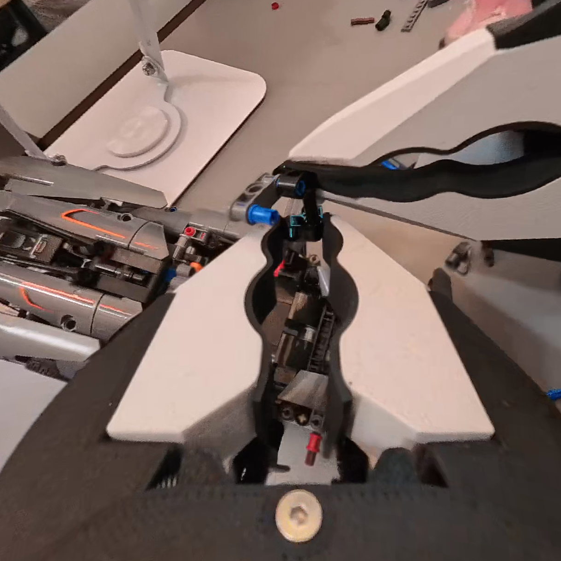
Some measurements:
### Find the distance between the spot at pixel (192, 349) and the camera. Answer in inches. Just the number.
3.2

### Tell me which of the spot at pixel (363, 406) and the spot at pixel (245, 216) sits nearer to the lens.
spot at pixel (363, 406)

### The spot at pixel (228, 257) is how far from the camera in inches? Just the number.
4.3

